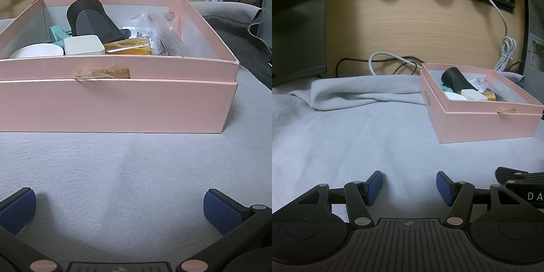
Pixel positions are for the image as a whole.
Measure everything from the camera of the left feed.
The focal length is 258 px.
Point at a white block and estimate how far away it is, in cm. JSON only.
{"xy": [84, 45], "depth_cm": 22.6}
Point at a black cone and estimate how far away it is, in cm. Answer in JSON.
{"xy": [93, 24], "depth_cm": 27.8}
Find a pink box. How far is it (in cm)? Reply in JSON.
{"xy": [107, 108], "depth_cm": 19.1}
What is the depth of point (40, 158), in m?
0.186
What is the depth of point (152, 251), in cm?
13.2
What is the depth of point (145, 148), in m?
0.195
